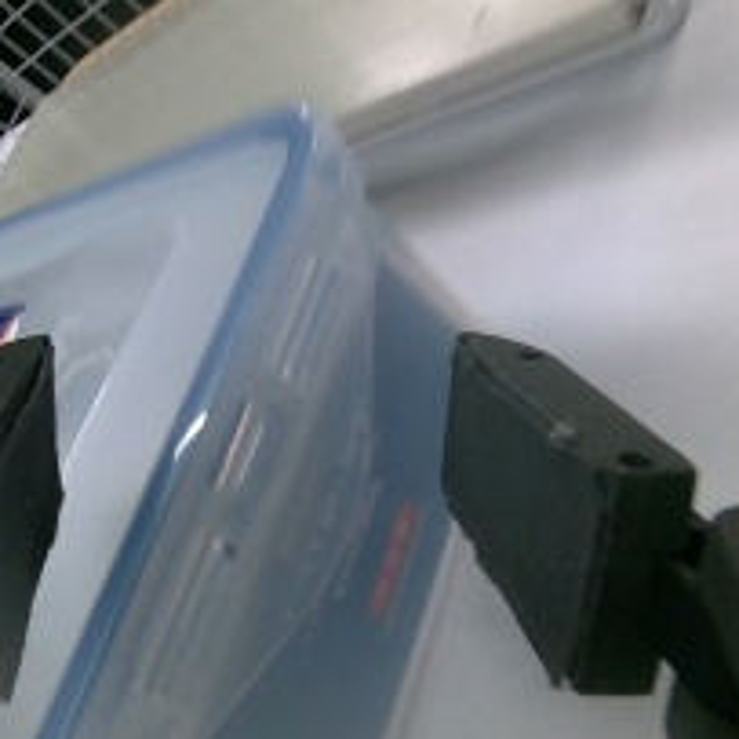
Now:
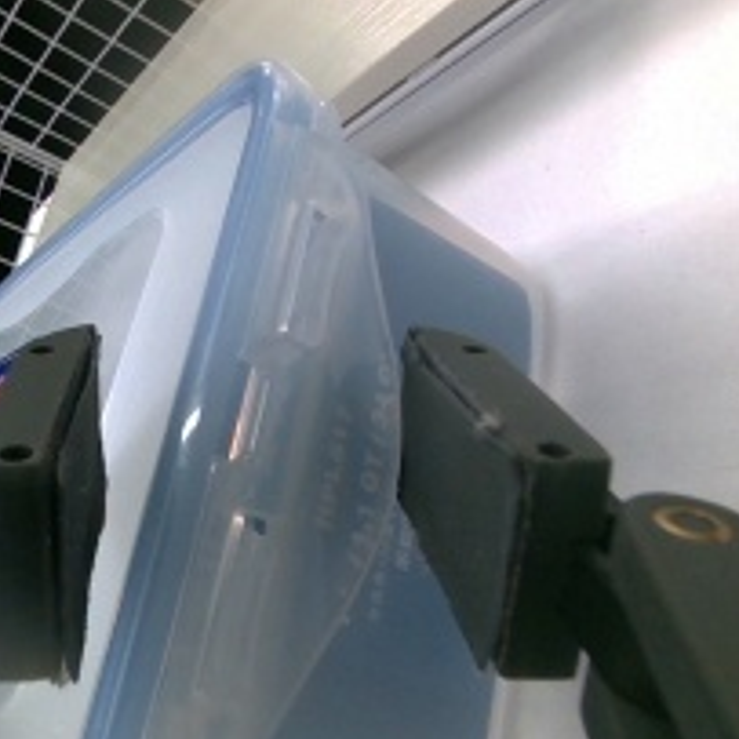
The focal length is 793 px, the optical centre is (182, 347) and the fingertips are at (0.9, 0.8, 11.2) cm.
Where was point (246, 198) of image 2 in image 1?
[270, 242]
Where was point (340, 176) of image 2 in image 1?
[358, 238]
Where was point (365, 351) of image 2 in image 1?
[350, 401]
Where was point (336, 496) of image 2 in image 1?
[301, 529]
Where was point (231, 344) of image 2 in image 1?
[236, 380]
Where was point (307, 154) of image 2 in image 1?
[333, 213]
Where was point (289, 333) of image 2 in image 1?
[290, 378]
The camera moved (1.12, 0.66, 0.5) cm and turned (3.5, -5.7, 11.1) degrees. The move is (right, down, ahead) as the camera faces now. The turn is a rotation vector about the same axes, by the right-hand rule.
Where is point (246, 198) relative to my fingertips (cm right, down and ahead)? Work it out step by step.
In image 1: (270, 242)
Lens distortion: small
Without the rotation = (270, 242) rotated by (-3.5, 5.7, -11.1) degrees = (332, 267)
Disparity in x = 332 - 246 = 86 px
Pixels from centre = 332 - 182 = 150 px
Depth = (focal length * move right - pixels from centre * move ahead) / disparity = (793 * 1.12 - 150 * 0.5) / 86 = (888.16 - 75) / 86 = 813.16 / 86 = 9.5 cm
Right of the camera = (x - centre x) * depth / focal length = (246 - 182) * 9.5 / 793 = 0.8 cm
Down from the camera = (y - centre y) * depth / focal length = (198 - 347) * 9.5 / 793 = -1.8 cm
From the fingertips = (right, down, depth) - fingertips = (0.8, -1.8, 9.5) - (0.9, 0.8, 11.2) = (-0.1, -2.6, -1.7) cm
Between the fingers? no
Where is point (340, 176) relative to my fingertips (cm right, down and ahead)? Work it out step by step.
In image 1: (358, 238)
Lens distortion: small
Without the rotation = (358, 238) rotated by (-3.5, 5.7, -11.1) degrees = (420, 245)
Disparity in x = 420 - 340 = 80 px
Pixels from centre = 420 - 182 = 238 px
Depth = (focal length * move right - pixels from centre * move ahead) / disparity = (793 * 1.12 - 238 * 0.5) / 80 = (888.16 - 119) / 80 = 769.16 / 80 = 9.6 cm
Right of the camera = (x - centre x) * depth / focal length = (340 - 182) * 9.6 / 793 = 1.9 cm
Down from the camera = (y - centre y) * depth / focal length = (176 - 347) * 9.6 / 793 = -2.1 cm
From the fingertips = (right, down, depth) - fingertips = (1.9, -2.1, 9.6) - (0.9, 0.8, 11.2) = (1.0, -2.9, -1.6) cm
Between the fingers? no
